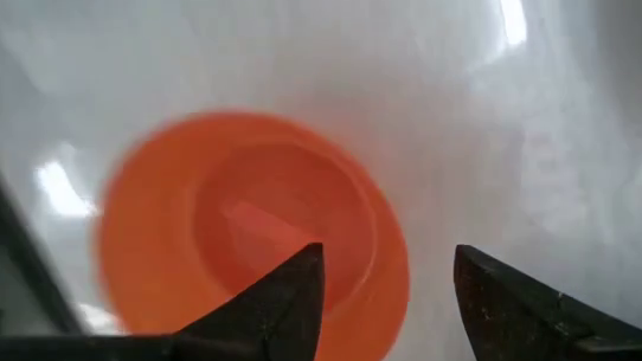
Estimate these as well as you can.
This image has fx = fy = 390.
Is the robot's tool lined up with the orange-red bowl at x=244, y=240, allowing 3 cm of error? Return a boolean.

false

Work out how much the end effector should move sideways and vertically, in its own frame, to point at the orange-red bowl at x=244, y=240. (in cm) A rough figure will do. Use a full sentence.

To center the orange-red bowl at x=244, y=240 on the tool axis, the gripper moves 7 cm to the left and 3 cm down.

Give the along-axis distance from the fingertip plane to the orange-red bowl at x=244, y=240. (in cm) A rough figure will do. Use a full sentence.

Ignoring sideways offset, the orange-red bowl at x=244, y=240 is ahead of the fingertips along the gripper's pointing direction by 7 cm.

